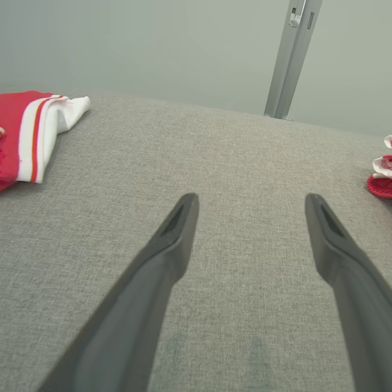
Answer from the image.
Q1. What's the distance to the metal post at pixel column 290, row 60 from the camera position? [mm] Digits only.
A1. 629

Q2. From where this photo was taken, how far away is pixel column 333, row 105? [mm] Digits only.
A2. 682

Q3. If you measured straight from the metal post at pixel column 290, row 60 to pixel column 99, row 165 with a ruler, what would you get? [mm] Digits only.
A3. 579

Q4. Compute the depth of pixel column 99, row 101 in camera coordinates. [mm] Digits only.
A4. 383

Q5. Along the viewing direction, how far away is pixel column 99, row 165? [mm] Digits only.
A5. 267

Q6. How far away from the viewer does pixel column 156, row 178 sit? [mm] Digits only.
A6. 257

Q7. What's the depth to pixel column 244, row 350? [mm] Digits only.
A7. 155

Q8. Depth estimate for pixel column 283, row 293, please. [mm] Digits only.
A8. 178

